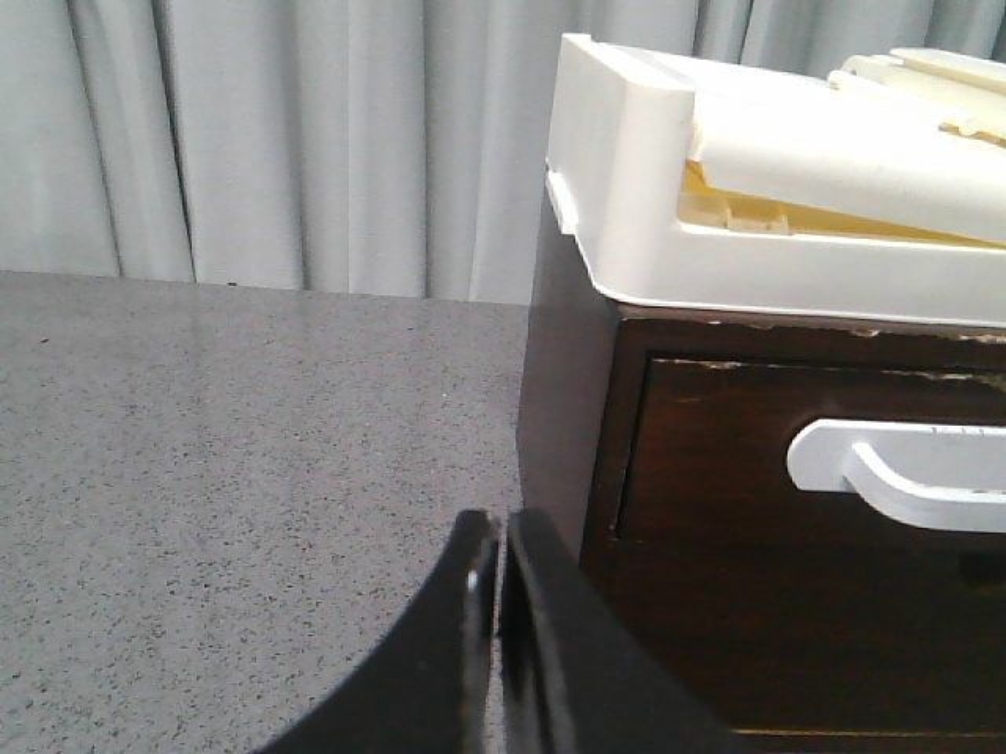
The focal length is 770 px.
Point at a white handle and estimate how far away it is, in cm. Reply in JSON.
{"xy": [837, 456], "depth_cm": 28.3}
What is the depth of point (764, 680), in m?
0.335
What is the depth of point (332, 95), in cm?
71.6
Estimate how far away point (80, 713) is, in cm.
34.7
